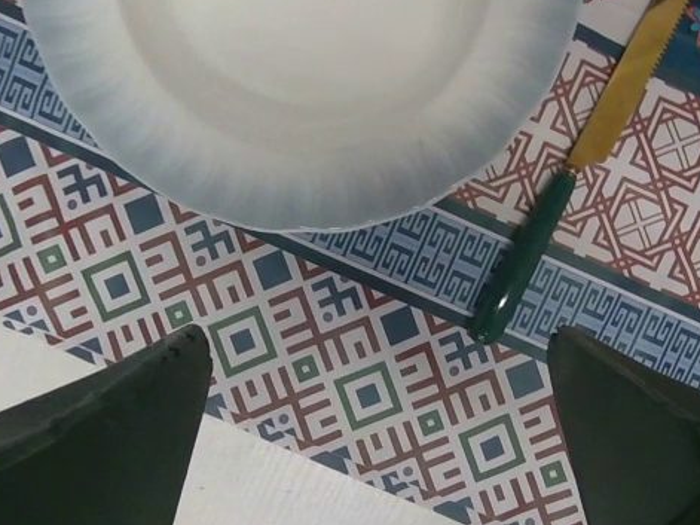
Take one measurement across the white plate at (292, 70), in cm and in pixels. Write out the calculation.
Real size ≈ 18.8 cm
Opposite edges: (48, 70), (556, 70)
Size in the image = 556 − 48 = 508 px
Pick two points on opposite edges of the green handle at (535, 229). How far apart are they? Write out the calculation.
Real size ≈ 8.3 cm
Opposite edges: (480, 340), (566, 169)
Size in the image = √((566 − 480)² + (340 − 169)²) = 191 px
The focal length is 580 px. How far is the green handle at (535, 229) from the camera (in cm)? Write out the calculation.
Depth = focal length × real size / size in the image = 580 × 8.3 / 191 = 25.2 cm
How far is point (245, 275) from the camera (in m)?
0.259
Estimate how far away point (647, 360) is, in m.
0.260
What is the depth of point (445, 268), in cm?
25.8
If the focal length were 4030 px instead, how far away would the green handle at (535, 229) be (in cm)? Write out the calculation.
Depth = focal length × real size / size in the image = 4030 × 8.3 / 191 = 175.1 cm
